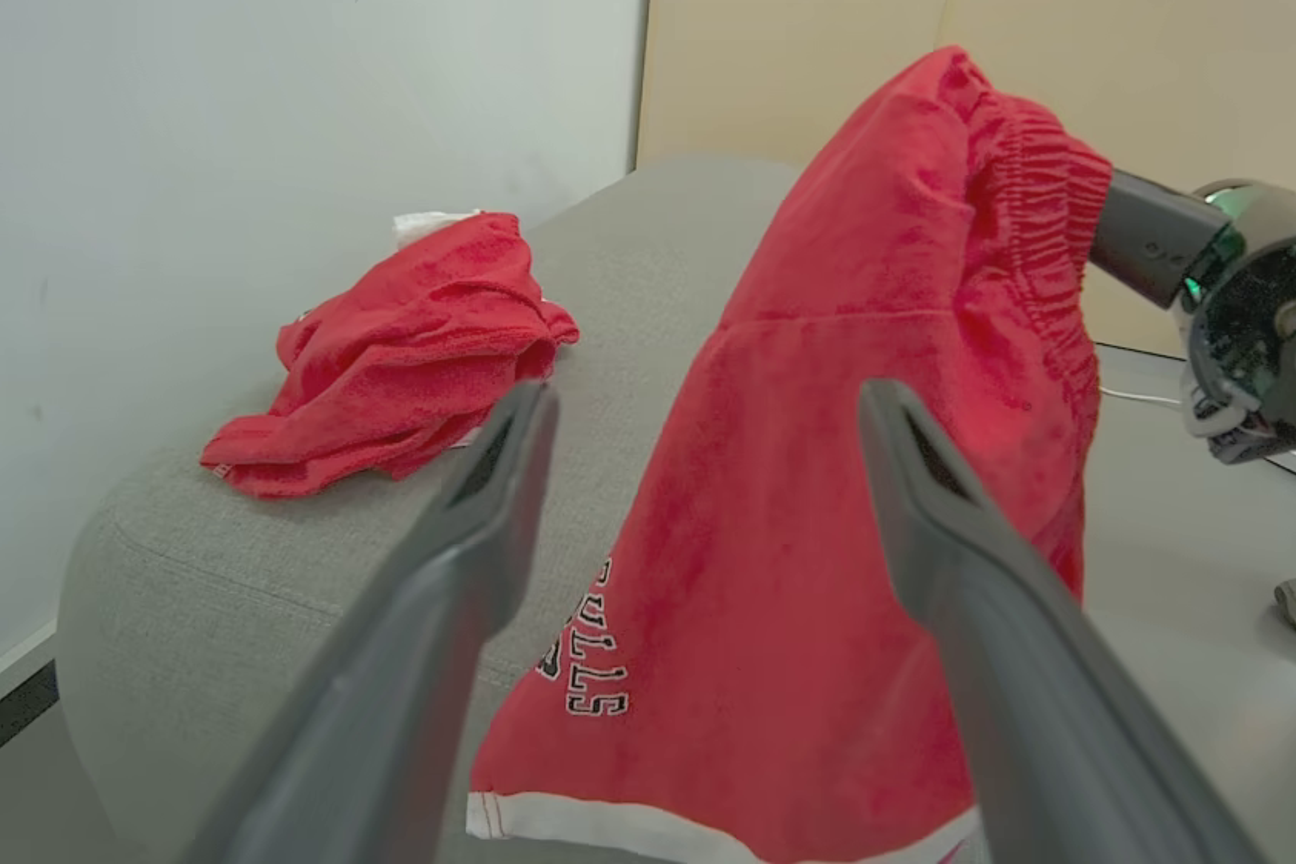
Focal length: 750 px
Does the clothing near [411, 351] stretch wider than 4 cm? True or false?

true

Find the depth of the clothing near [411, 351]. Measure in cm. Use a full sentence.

Looking through the camera, the clothing near [411, 351] is about 36.6 cm away.

